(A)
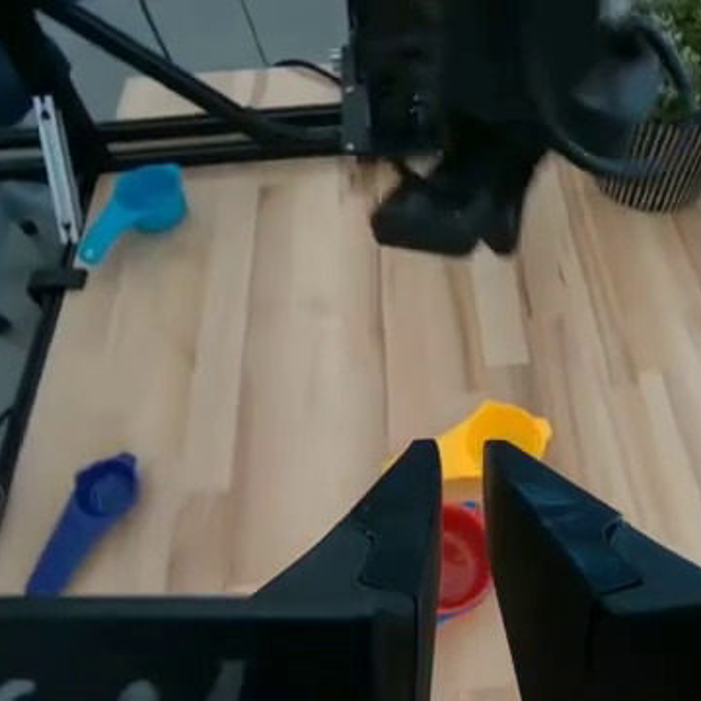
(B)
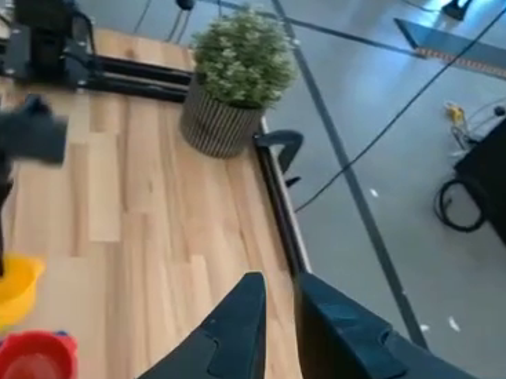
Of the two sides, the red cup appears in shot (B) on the left.
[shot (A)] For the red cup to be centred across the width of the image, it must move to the left.
